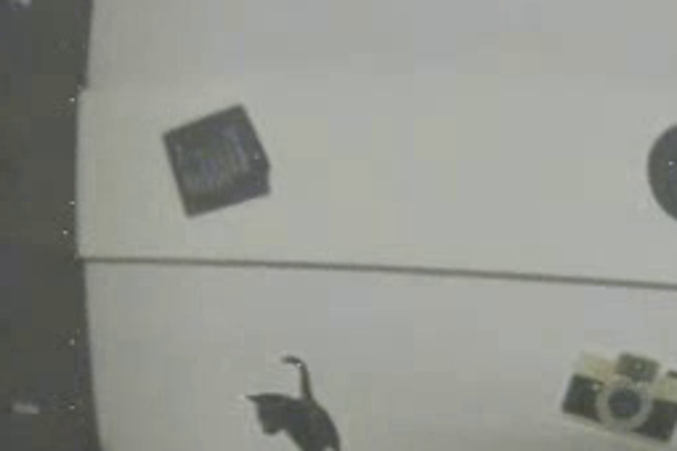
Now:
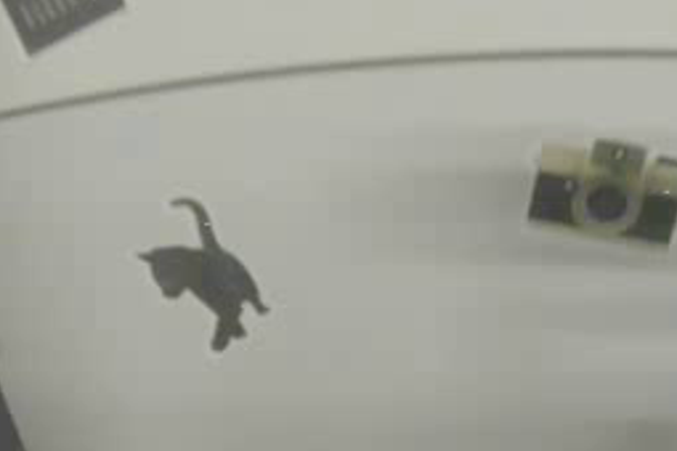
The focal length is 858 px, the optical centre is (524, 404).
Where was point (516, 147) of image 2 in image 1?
[558, 353]
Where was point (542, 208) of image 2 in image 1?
[573, 403]
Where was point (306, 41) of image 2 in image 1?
[408, 248]
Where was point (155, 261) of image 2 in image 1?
[260, 402]
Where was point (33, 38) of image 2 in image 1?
[191, 203]
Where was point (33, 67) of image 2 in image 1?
[187, 227]
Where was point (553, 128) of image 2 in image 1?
[588, 342]
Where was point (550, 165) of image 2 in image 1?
[583, 370]
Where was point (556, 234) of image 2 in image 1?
[581, 425]
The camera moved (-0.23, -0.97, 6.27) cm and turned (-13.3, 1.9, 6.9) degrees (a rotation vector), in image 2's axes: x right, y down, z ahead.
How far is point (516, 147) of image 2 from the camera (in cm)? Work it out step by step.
In image 1: (558, 353)
Lens distortion: too large to triangulate
Depth ~ 22.0 cm
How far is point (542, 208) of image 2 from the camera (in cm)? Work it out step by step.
In image 1: (573, 403)
Lens distortion: too large to triangulate
Depth ~ 22.9 cm
